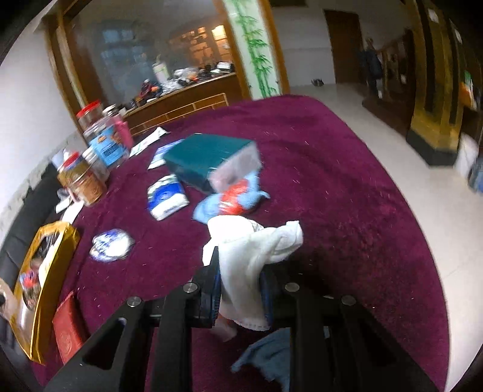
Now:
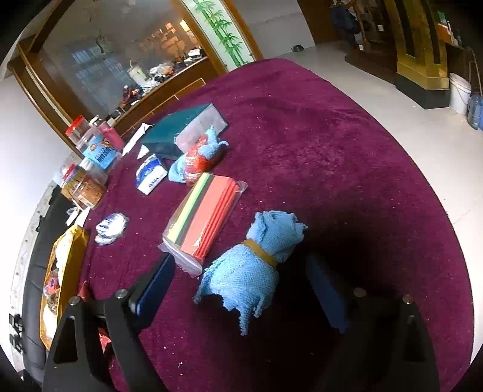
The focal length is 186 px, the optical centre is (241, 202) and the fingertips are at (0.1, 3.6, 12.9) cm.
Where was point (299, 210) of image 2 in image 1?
[337, 290]
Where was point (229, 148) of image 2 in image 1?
[266, 199]
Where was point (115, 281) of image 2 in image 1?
[112, 309]
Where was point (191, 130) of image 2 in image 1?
[227, 167]
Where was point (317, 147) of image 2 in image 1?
[357, 226]
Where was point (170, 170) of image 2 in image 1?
[197, 208]
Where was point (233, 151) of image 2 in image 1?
[269, 203]
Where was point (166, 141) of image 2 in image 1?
[196, 171]
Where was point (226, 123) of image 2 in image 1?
[261, 165]
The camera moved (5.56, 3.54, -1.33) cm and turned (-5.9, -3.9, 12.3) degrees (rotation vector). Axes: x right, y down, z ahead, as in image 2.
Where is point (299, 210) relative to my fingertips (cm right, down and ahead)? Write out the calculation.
Match in image 1: (337, 290)
Lens distortion: too large to triangulate
Depth by eye: about 14.2 cm
Right of the camera: about 4.6 cm
Down from the camera: about 0.6 cm
Offset = (right, down, depth) - fingertips = (4.6, 0.6, 14.2) - (0.1, 3.6, 12.9) = (4.5, -3.0, 1.3) cm
If I closed now, would that point be between the fingertips? no
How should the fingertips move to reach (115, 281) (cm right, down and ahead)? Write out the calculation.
Match in image 1: (112, 309)
Lens distortion: too large to triangulate
Depth by eye: about 19.4 cm
Right of the camera: about -17.1 cm
Down from the camera: about 10.7 cm
Offset = (right, down, depth) - fingertips = (-17.1, 10.7, 19.4) - (0.1, 3.6, 12.9) = (-17.2, 7.1, 6.5) cm
If I closed now, would that point be between the fingertips? no
